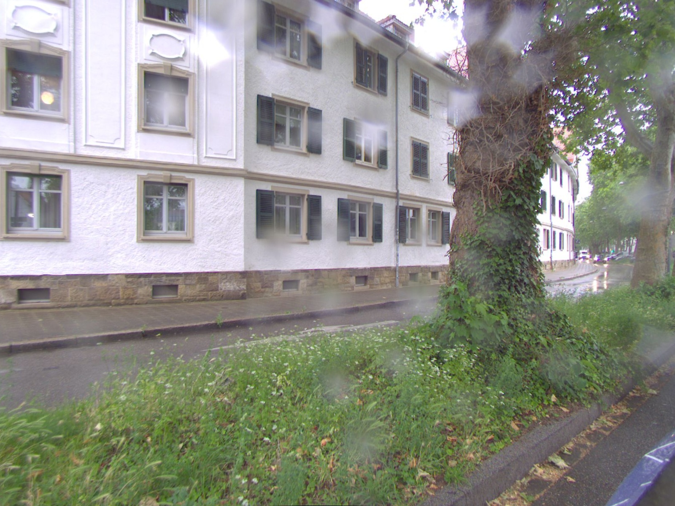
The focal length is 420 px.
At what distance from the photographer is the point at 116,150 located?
1115cm

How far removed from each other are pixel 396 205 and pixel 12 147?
13.1 meters

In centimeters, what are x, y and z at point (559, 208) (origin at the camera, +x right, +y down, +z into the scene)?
(1978, -386, 3816)

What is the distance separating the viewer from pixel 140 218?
11.4 m

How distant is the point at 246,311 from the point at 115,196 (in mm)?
4830

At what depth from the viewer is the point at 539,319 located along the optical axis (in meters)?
7.94

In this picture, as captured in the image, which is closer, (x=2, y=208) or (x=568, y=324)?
(x=568, y=324)

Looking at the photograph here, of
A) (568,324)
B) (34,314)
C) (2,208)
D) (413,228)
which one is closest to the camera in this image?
(568,324)

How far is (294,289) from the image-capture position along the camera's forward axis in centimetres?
1420

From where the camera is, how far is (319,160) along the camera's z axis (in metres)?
14.8

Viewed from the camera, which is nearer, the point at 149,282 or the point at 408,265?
the point at 149,282

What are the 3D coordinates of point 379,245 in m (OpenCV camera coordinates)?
(1.68, -0.29, 17.05)

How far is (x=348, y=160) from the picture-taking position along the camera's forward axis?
15.8 metres

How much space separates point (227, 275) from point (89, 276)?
3635 millimetres

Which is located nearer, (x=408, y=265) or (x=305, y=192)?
(x=305, y=192)

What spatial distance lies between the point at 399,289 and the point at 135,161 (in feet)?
33.7

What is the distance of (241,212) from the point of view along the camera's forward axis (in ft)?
41.5

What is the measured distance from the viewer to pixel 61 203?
10652mm

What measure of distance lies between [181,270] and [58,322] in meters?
3.71

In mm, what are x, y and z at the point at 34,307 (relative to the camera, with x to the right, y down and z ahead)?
(-7641, 1324, 10285)

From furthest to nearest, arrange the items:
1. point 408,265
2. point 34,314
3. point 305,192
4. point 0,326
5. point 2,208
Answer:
point 408,265
point 305,192
point 2,208
point 34,314
point 0,326

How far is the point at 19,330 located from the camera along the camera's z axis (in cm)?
775

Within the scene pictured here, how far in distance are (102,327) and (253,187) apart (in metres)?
6.46
